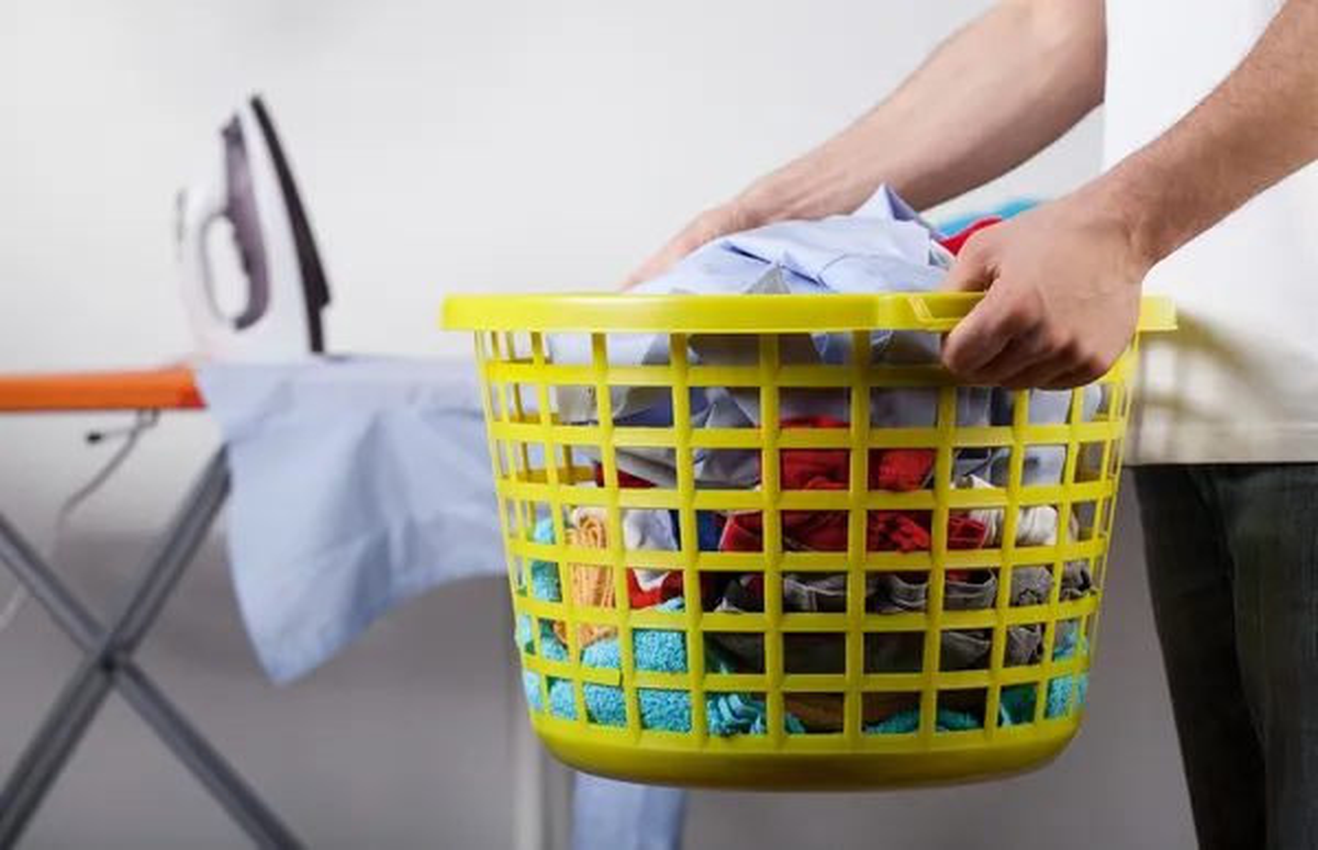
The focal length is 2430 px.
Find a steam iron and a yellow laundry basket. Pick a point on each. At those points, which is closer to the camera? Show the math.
Steam iron: pixel (258, 247), depth ≈ 296.2 cm
Yellow laundry basket: pixel (688, 638), depth ≈ 151.3 cm
Depths: 151.3 < 296.2
Answer: yellow laundry basket
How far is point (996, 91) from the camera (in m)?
1.950
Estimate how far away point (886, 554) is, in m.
1.487
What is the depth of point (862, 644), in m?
1.503
